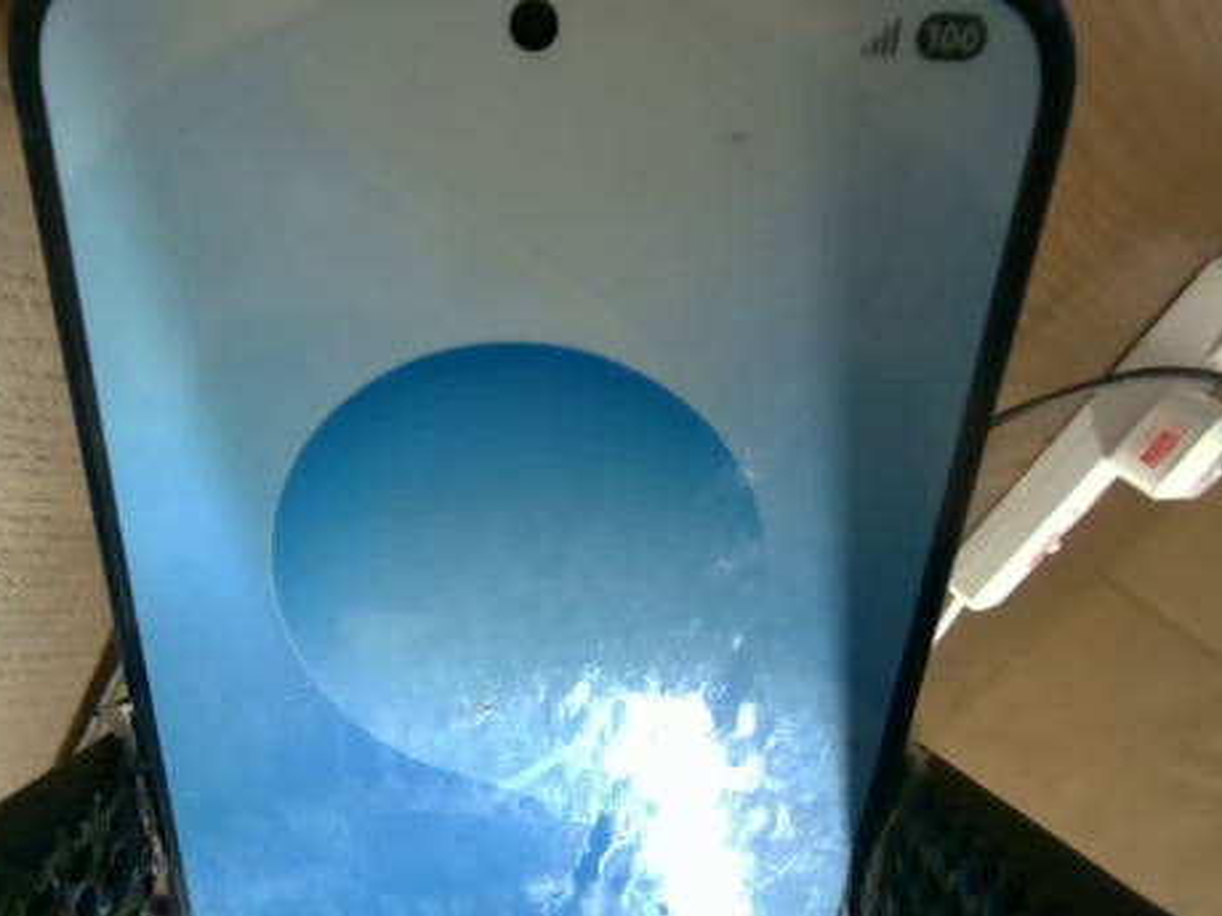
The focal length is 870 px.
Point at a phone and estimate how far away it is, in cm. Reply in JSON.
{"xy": [539, 278], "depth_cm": 6.4}
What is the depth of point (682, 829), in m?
0.09
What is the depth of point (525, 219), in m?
0.06
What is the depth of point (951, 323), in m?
0.07
